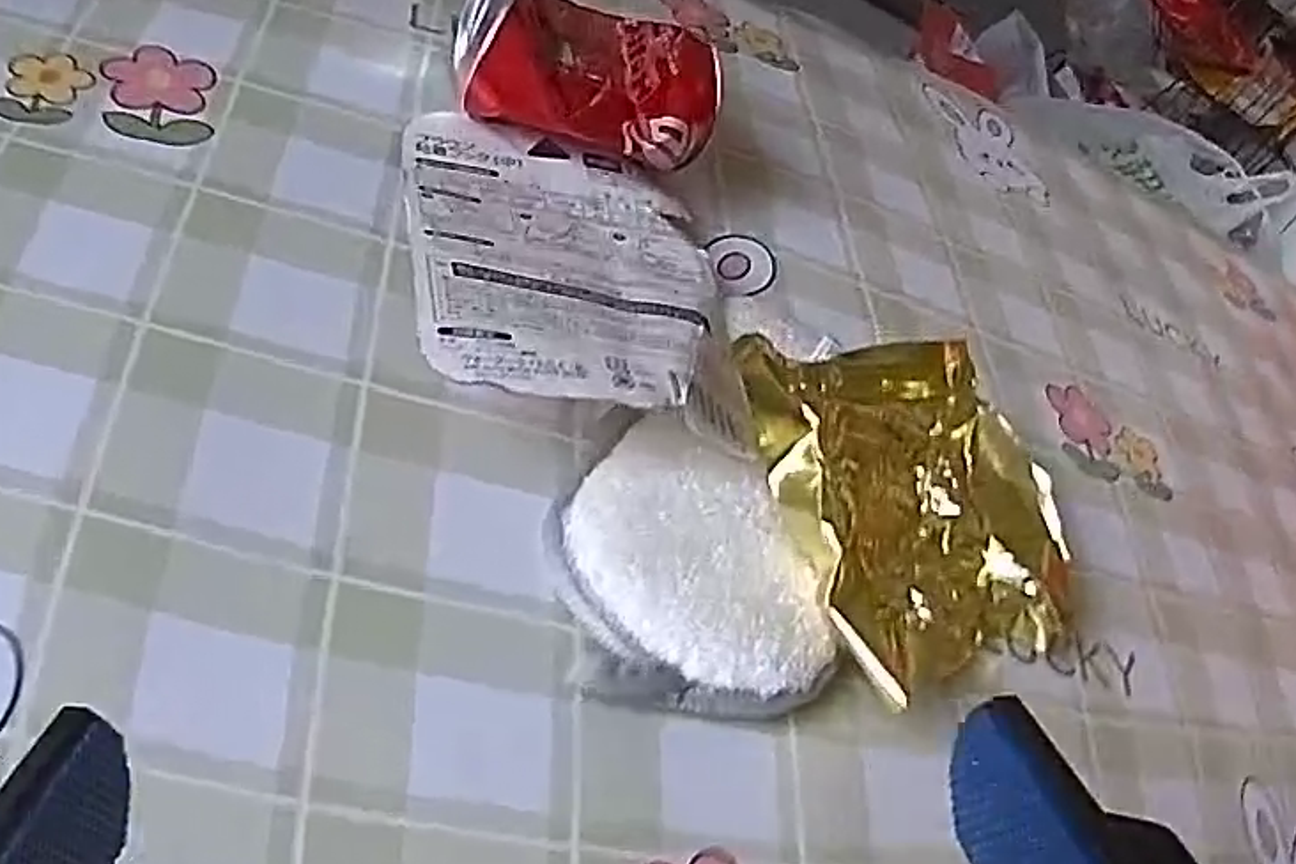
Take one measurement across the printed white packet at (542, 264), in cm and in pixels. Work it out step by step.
Real span ≈ 10.4 cm
Opposite edges: (407, 237), (719, 301)
Span in pixels = √((719 − 407)² + (301 − 237)²) = 318 px
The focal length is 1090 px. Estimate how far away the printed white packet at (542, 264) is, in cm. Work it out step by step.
Distance = focal length × real span ÷ span in pixels = 1090 × 10.4 ÷ 318 = 35.6 cm
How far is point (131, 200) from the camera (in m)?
0.319
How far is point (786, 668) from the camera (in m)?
0.281
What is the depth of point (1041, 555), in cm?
34.3
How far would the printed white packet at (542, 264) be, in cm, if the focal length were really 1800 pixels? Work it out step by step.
Distance = focal length × real span ÷ span in pixels = 1800 × 10.4 ÷ 318 = 58.9 cm
